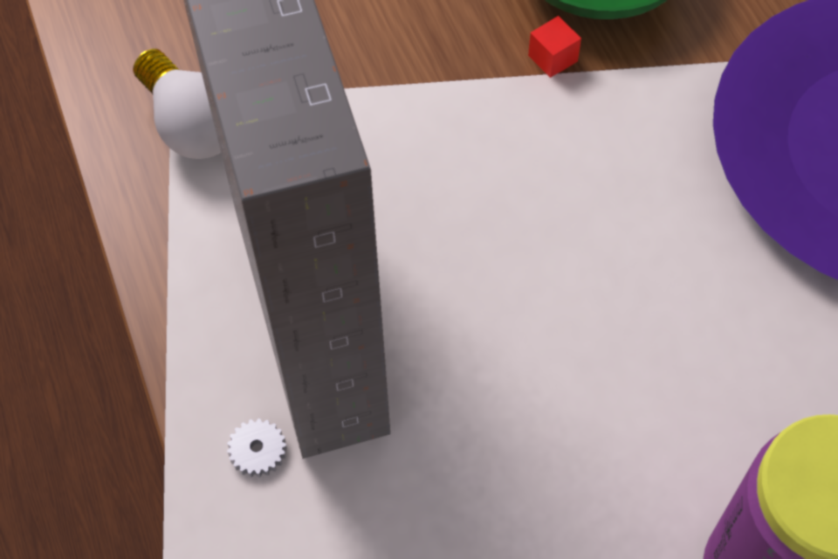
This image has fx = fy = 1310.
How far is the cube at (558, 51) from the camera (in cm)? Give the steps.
Physical size ≈ 3.5 cm
Edges: (537, 29), (571, 64)
Apparent size = √((571 - 537)² + (64 - 29)²) = 49 px
Distance from the camera = focal length × physical size / apparent size = 1310 × 3.5 / 49 = 93.6 cm
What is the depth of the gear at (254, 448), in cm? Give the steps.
Physical size ≈ 3.5 cm
Edges: (229, 456), (285, 439)
Apparent size = √((285 - 229)² + (456 - 439)²) = 59 px
Distance from the camera = focal length × physical size / apparent size = 1310 × 3.5 / 59 = 77.7 cm
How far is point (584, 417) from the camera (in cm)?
80.8
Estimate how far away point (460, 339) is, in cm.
83.5
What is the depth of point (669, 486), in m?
0.79
